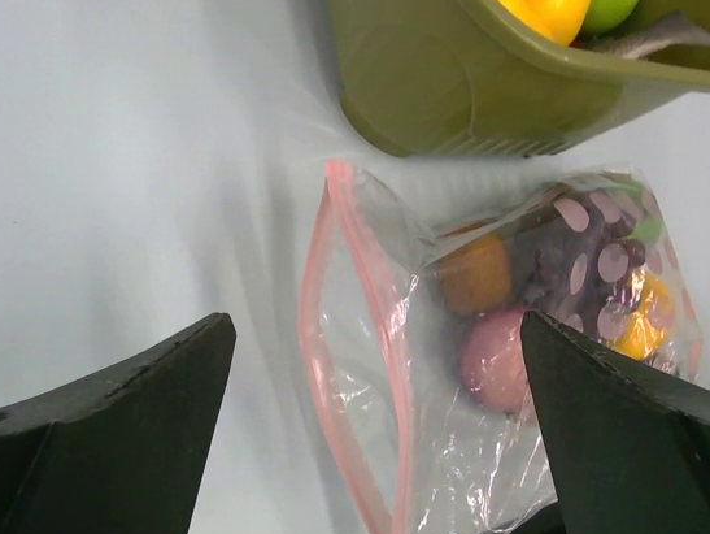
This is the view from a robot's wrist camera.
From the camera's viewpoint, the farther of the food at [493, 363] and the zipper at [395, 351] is the food.
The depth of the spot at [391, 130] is 354 millimeters.
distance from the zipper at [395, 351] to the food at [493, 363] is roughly 113 millimeters
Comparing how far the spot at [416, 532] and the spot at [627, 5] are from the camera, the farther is the spot at [627, 5].
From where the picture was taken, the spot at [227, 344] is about 147 millimeters away.
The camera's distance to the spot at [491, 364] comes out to 333 millimeters.
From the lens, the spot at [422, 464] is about 335 millimeters away.
